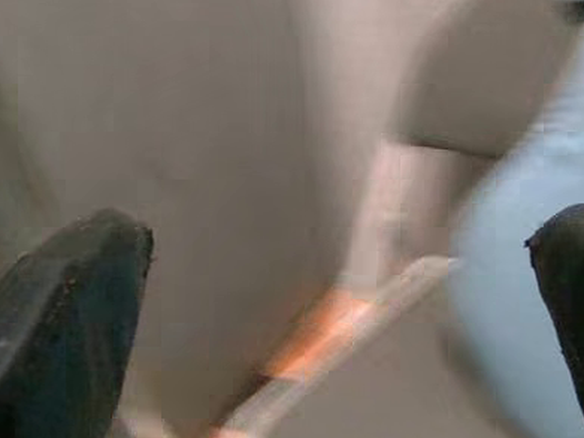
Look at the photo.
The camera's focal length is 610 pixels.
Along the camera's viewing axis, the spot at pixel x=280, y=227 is 867 mm out.
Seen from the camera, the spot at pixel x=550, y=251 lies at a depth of 96 mm.
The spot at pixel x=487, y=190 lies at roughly 505 mm from the camera.
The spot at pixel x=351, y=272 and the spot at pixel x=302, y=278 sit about 105 mm from each other.
